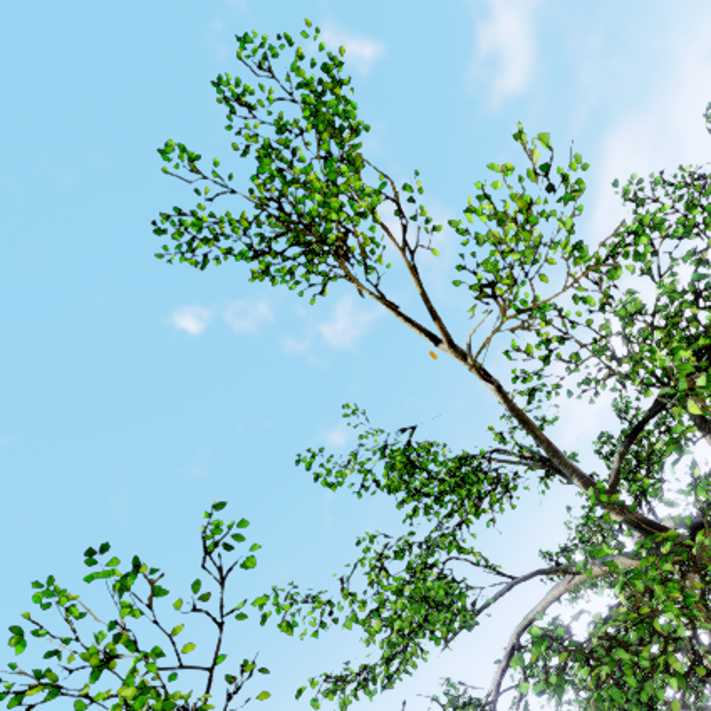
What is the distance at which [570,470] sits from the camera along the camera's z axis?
811 cm

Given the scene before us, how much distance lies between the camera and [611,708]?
8.09 metres

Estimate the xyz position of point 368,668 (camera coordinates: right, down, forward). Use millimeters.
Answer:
(210, 5080, 8171)

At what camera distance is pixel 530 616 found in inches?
409

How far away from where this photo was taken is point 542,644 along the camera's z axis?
3.85 metres

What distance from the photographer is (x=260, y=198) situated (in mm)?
7884

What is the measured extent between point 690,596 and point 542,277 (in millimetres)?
3855

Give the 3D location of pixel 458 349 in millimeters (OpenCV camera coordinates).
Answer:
(1584, -50, 8136)

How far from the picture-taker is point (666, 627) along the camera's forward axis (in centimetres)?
491

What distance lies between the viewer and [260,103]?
881 cm

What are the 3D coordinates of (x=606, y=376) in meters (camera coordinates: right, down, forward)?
(3.87, 0.35, 8.07)

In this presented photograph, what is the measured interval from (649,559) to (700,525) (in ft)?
12.5

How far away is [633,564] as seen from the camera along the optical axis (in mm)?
8219

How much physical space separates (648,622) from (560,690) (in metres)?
1.04

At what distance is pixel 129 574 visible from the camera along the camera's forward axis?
15.5ft
